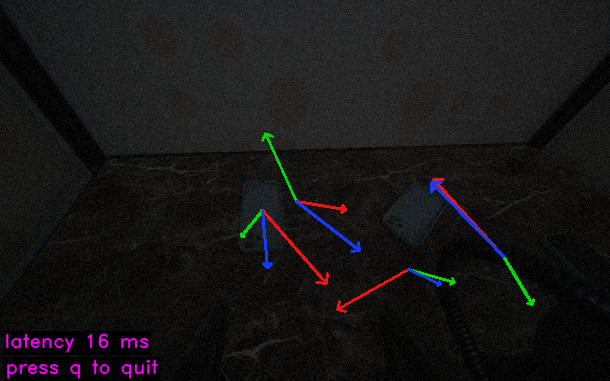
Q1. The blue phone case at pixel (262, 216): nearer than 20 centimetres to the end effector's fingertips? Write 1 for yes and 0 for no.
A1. 0

